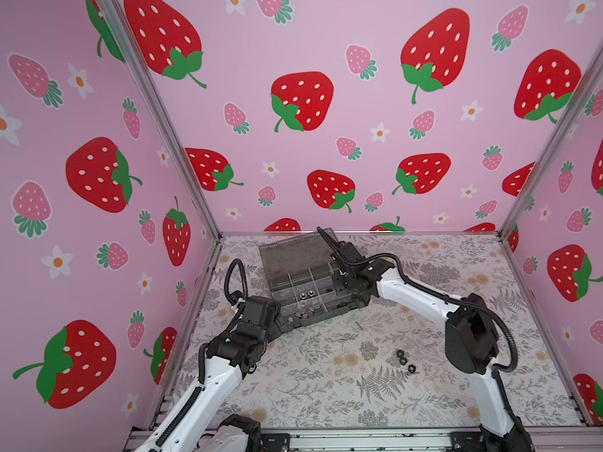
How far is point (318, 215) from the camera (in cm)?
119.0
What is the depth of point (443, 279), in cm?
109.2
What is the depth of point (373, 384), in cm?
85.8
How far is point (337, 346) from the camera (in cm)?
93.3
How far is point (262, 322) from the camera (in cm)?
62.5
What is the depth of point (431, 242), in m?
1.21
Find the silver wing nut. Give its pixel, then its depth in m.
(302, 315), 0.982 m
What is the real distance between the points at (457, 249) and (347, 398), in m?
0.70
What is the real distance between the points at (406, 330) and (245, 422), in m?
0.53
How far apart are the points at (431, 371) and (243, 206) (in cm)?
88.2
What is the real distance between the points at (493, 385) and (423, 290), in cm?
23.1
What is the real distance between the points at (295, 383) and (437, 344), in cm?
44.2
